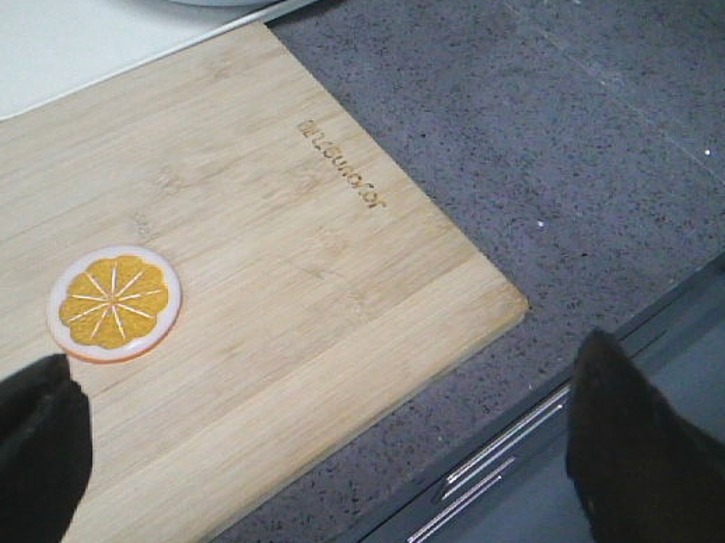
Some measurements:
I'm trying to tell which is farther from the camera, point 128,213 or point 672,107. point 672,107
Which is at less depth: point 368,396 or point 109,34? point 368,396
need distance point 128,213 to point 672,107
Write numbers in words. three hundred twenty-one millimetres
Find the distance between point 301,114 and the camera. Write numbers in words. three hundred seventy-five millimetres
